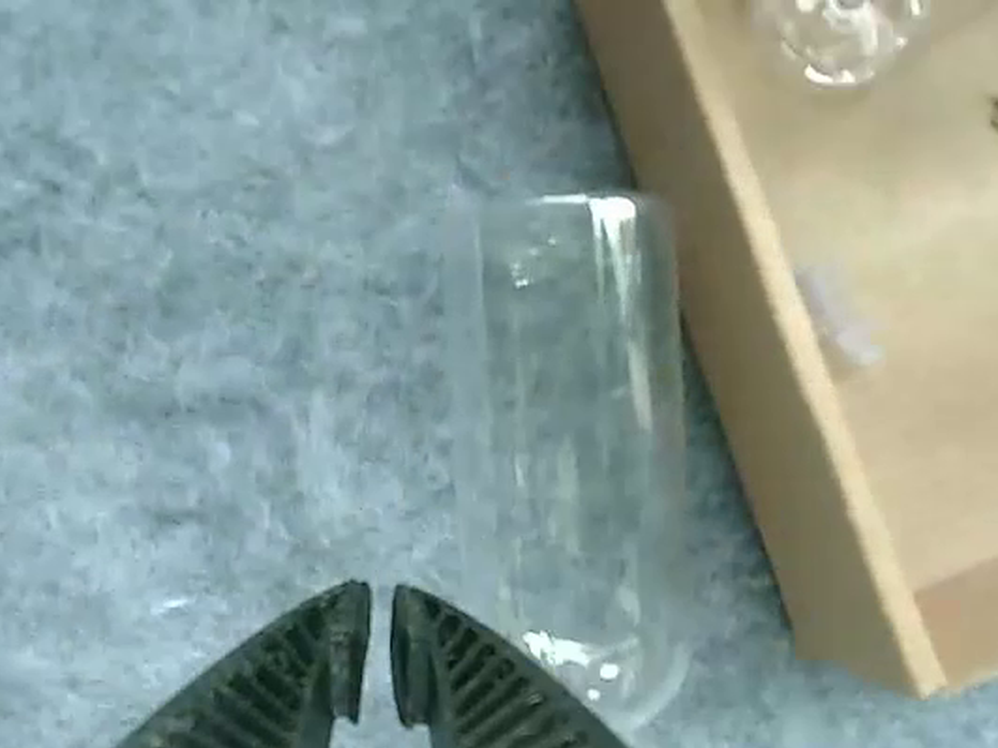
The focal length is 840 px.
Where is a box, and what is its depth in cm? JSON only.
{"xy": [880, 467], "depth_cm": 18.1}
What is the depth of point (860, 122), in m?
0.181
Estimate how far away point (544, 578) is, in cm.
17.6
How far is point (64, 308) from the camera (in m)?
0.169
